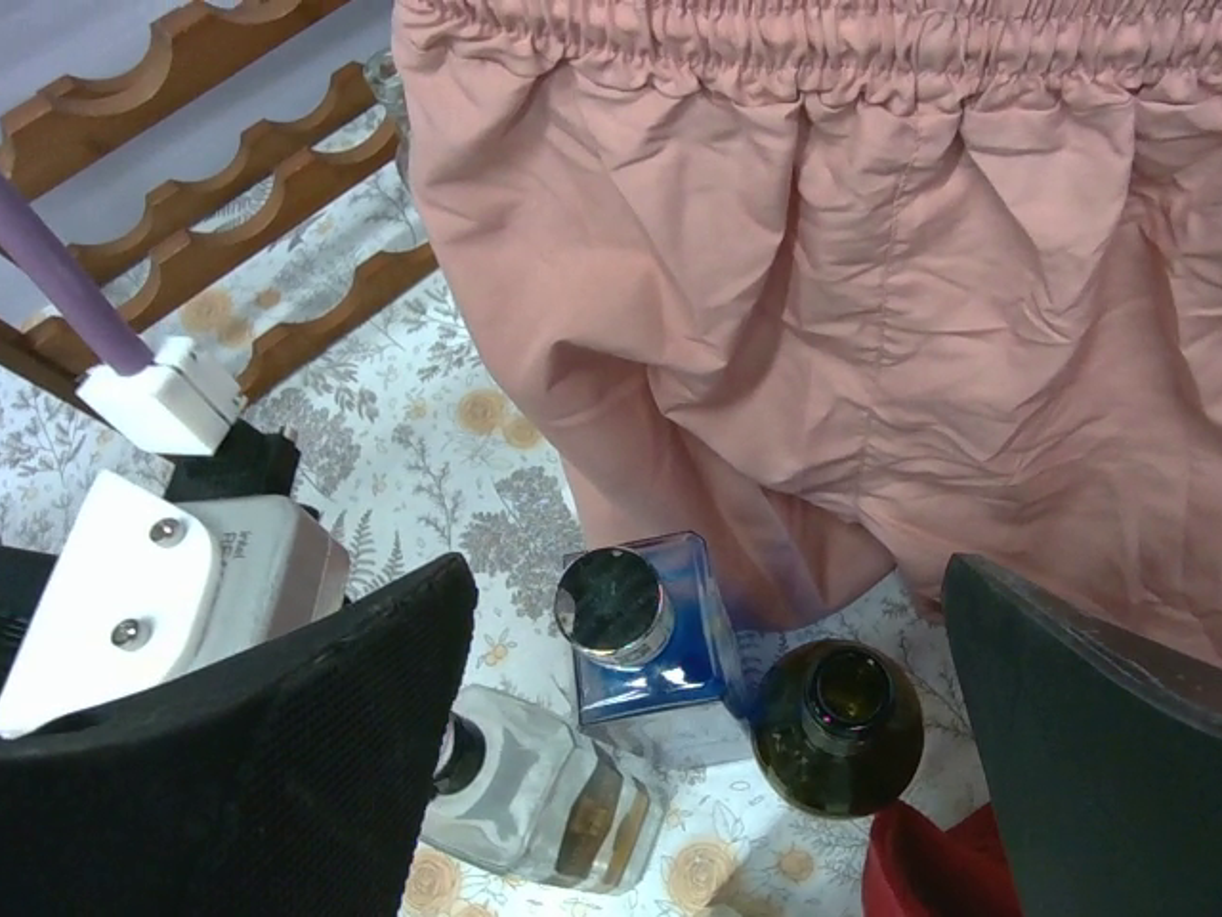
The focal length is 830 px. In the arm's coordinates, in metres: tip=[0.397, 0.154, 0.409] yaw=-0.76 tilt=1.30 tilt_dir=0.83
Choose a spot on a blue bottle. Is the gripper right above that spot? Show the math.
Blue bottle: at (659, 686)
Where the gripper would land: (764, 719)
Gap right in the picture ≈ -0.030 m
Gap up in the picture ≈ 0.001 m
Picture right, in the arm's axes = (cos(yaw), sin(yaw)) = (cos(-0.76), sin(-0.76)) = (0.725, -0.689)
Picture up, in the arm's axes = (-sin(yaw), cos(yaw)) = (0.689, 0.725)
Move = gap right × picture right + gap up × picture up = -0.030 × (0.725, -0.689) + 0.001 × (0.689, 0.725) = (-0.021, 0.021) m
Target = tip + move = (0.397, 0.154) + (-0.021, 0.021) = (0.376, 0.175) m
Distance to move = √((-0.021)² + 0.021²) = 0.030 m
Lined up (within 0.02 m)? 0.030 ≥ 0.02, so no
